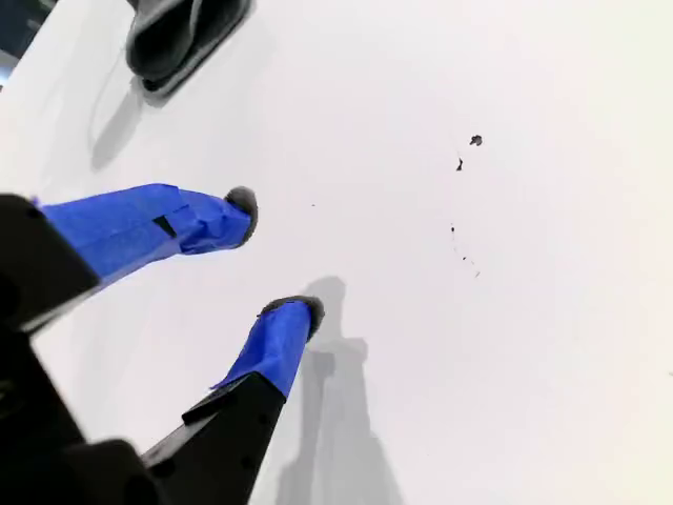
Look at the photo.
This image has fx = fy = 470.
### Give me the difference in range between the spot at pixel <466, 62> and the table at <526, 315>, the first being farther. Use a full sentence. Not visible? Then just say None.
The camera's distance to the spot at pixel <466, 62> is greater than its distance to the table at <526, 315> by 2.8 centimetres.

